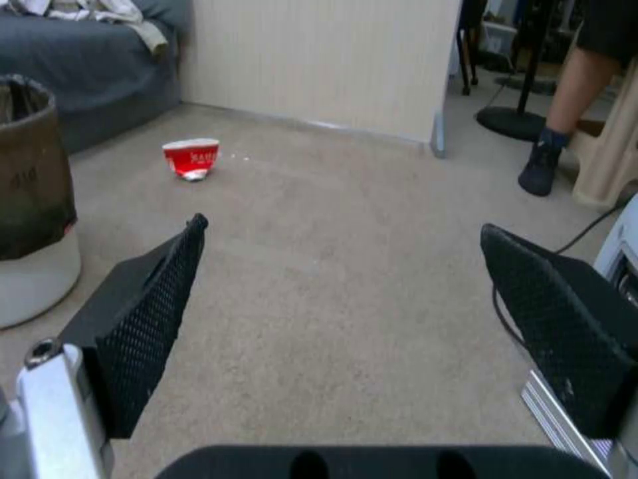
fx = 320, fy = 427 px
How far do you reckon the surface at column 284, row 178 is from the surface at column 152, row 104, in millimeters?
Approx. 690 millimeters
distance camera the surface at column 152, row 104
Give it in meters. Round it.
Approx. 1.32 meters
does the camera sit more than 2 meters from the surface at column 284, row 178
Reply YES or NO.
NO
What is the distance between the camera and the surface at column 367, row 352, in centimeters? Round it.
Approx. 54 centimeters
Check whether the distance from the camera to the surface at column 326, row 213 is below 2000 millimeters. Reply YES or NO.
YES
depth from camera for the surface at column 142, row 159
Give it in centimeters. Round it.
Approx. 107 centimeters
